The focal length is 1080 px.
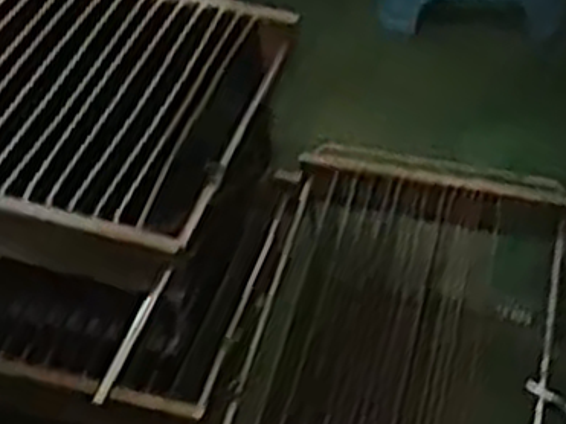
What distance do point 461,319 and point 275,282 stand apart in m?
0.279

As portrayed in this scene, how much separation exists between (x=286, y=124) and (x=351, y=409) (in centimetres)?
139.2

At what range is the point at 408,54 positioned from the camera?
2460 mm

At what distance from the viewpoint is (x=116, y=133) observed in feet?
4.340

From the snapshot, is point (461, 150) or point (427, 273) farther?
point (461, 150)

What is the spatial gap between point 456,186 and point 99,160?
59.4cm

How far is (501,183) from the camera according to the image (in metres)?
1.655

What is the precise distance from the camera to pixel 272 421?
1341mm

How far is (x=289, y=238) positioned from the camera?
1.609 metres

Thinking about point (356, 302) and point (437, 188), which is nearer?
point (356, 302)

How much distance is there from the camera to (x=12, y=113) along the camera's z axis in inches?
52.75

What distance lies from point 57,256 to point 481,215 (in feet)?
2.026

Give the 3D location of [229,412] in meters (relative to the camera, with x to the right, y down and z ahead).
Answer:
(-0.067, 0.254, 1.373)

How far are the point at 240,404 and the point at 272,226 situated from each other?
13.03 inches

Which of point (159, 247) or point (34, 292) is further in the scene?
point (34, 292)

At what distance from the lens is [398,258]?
1529mm

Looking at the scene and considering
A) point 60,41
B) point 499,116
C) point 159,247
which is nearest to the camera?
point 159,247

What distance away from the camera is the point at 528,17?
2302mm

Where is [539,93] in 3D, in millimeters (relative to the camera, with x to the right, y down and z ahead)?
(560, -260, 2338)

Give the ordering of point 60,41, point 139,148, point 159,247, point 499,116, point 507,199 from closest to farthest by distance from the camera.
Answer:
point 159,247
point 139,148
point 60,41
point 507,199
point 499,116

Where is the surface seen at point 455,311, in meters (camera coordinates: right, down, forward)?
(0.237, 0.138, 1.473)

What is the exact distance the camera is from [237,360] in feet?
4.777

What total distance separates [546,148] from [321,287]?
1.034 meters
